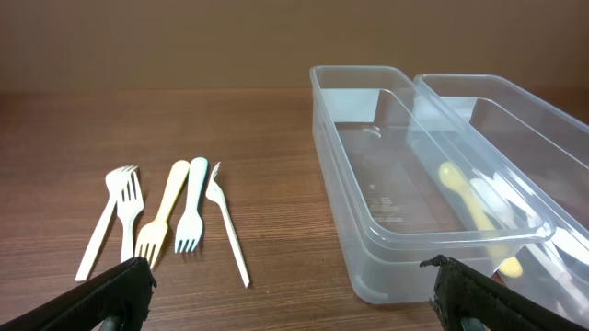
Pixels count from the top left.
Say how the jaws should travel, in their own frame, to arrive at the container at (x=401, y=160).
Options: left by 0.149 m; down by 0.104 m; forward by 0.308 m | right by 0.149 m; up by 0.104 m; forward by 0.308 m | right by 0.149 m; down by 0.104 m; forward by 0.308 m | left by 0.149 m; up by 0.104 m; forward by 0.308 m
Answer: right by 0.149 m; down by 0.104 m; forward by 0.308 m
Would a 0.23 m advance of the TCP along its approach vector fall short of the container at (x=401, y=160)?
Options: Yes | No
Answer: Yes
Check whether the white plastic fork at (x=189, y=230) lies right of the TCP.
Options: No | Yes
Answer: No
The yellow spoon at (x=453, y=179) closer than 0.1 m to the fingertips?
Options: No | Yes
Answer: No
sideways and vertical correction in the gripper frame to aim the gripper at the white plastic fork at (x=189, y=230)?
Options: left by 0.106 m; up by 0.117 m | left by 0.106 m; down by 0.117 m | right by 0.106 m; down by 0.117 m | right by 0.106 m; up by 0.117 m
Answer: left by 0.106 m; down by 0.117 m
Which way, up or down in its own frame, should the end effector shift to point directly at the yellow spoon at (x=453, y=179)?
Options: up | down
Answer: down
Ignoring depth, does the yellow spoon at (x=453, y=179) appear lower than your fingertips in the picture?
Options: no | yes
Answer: no
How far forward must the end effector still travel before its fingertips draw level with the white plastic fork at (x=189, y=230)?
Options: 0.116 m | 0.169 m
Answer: 0.169 m
